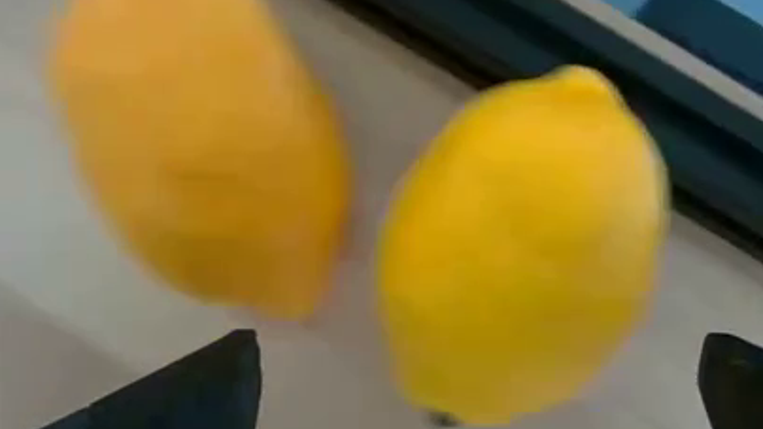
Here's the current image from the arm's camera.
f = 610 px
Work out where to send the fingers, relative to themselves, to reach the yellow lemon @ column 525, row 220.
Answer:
0.008 m to the right, then 0.026 m up, then 0.004 m forward
